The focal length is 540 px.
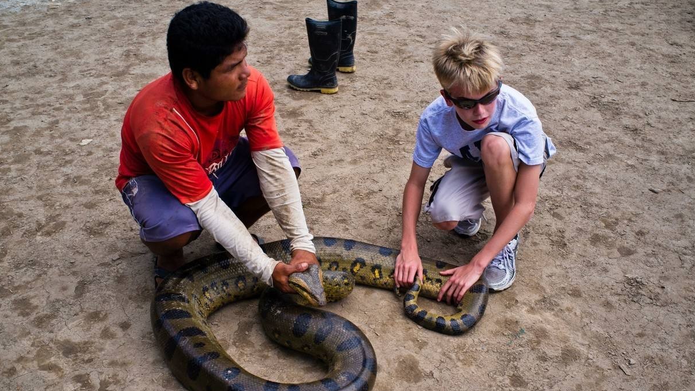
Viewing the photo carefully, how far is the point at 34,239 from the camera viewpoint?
4.03m

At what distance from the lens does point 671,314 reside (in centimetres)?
346

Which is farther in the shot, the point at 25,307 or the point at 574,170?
the point at 574,170

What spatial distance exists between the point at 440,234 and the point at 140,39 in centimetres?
540

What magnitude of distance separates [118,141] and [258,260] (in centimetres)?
295

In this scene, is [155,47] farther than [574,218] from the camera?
Yes

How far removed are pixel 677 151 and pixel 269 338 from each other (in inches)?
167

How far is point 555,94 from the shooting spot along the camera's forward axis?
6177 millimetres

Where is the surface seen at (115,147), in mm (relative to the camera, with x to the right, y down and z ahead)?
(-2199, -452, 5169)

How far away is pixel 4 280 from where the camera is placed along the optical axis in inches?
144

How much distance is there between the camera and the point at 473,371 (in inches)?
122

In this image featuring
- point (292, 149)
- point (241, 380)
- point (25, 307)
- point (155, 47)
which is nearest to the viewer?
point (241, 380)

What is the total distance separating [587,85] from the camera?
21.0ft

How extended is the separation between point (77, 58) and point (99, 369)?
5.22 metres

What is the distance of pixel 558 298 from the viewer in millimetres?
3593

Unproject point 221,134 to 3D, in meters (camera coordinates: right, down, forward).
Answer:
(-0.76, -0.37, 3.30)

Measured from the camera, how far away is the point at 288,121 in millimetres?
5688

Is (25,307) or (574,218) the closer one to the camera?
(25,307)

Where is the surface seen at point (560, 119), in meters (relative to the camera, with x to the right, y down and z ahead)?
(2.24, -0.81, 5.72)

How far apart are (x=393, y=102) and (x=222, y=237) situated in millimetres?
3458

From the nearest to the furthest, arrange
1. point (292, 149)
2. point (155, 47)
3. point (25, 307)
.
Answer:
point (25, 307) < point (292, 149) < point (155, 47)

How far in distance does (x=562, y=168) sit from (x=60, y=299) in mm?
4164

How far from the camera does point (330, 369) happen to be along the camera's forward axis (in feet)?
9.93
